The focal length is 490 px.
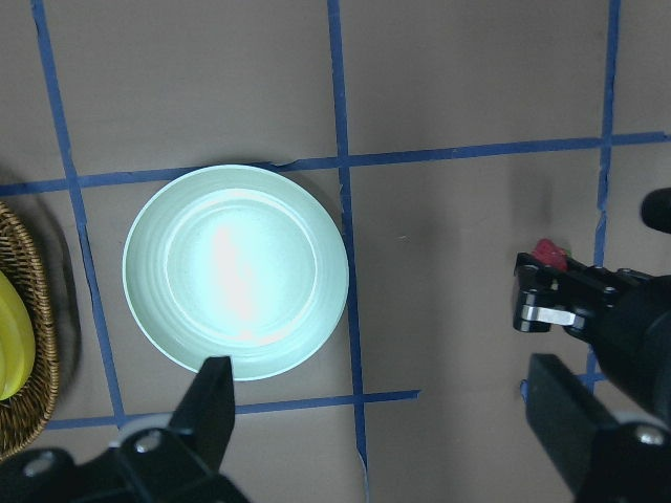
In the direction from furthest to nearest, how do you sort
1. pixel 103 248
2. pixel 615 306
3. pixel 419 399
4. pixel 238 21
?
pixel 419 399, pixel 103 248, pixel 238 21, pixel 615 306

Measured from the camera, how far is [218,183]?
42.4 centimetres

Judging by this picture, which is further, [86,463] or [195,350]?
[195,350]

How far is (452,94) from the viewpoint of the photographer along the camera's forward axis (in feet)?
1.40

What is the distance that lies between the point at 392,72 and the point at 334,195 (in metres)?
0.12

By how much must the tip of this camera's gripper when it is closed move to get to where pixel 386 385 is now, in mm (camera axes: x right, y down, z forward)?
(31, 97, 333)

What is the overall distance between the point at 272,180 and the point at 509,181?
8.43 inches

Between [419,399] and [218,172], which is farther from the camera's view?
[419,399]

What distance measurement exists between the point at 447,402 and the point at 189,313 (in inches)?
10.68

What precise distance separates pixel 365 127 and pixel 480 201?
0.13 m

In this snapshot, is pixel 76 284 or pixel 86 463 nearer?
pixel 86 463

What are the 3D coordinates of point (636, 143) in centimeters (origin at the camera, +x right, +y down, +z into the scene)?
(26.7, -9.8, 44.6)

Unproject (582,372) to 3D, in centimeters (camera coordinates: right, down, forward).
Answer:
(24.3, 12.5, 50.0)

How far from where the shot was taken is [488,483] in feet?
1.73

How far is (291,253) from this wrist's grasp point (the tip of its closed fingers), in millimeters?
296

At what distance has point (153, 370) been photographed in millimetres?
476

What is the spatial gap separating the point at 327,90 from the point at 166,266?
212mm

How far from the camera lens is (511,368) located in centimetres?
49.5

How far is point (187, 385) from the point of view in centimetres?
48.2

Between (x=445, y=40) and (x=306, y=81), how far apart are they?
0.12m

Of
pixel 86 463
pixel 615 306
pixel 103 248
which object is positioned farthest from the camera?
pixel 103 248

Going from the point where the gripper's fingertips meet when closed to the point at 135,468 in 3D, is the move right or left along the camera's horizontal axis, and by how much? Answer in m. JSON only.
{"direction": "left", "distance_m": 0.050}

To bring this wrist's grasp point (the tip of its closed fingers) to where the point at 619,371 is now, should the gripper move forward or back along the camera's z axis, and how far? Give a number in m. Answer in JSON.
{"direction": "forward", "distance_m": 0.076}

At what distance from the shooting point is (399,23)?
410mm

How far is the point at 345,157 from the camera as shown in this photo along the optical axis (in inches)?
17.14

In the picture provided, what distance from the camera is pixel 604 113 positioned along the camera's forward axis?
0.44m

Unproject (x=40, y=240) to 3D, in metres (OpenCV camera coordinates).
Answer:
(-0.273, -0.009, 0.440)
